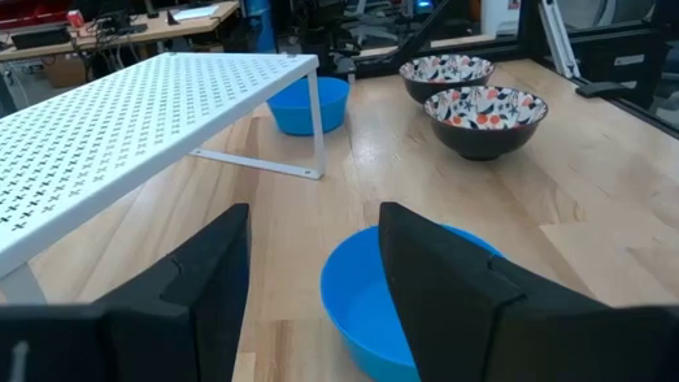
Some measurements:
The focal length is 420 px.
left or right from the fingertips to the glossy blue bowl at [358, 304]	Right
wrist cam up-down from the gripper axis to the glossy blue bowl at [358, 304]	Down 146 mm
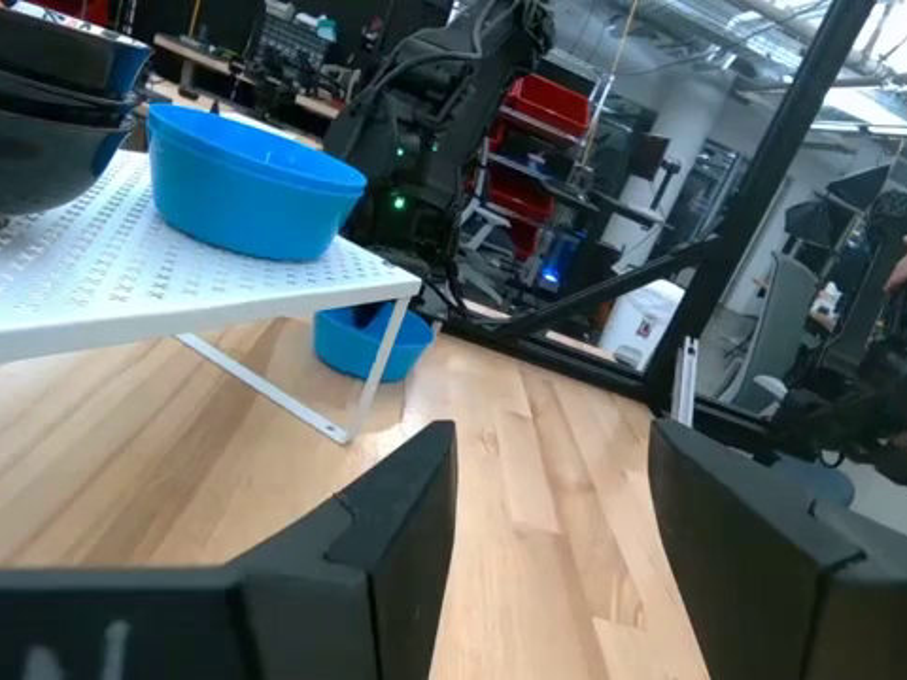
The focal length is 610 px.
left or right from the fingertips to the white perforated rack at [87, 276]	Left
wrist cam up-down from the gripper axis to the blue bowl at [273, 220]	Up 7 mm
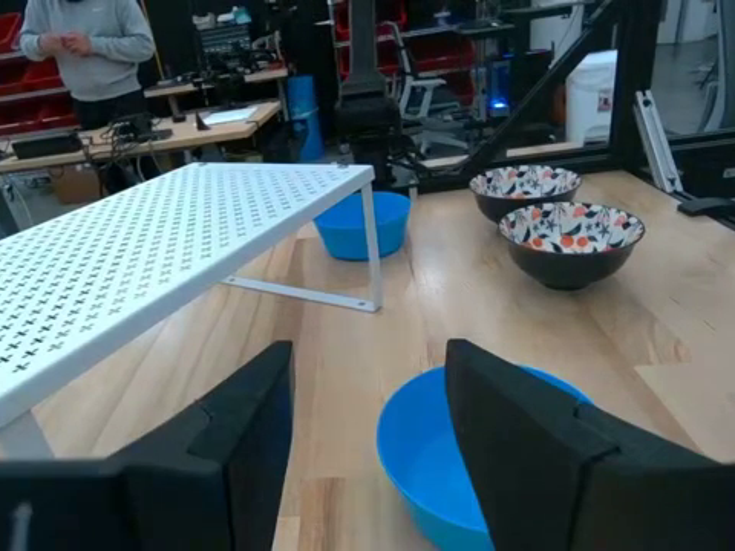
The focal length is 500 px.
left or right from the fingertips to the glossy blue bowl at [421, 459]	Right
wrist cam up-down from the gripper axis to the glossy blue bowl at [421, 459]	Down 146 mm
